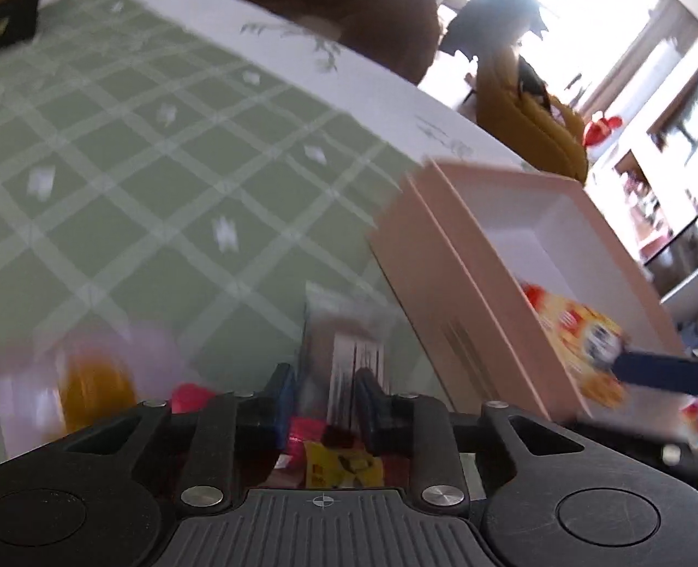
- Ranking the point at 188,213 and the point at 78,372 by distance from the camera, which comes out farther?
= point at 188,213
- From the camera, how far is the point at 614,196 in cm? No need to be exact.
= 294
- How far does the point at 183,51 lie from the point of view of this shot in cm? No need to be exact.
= 28
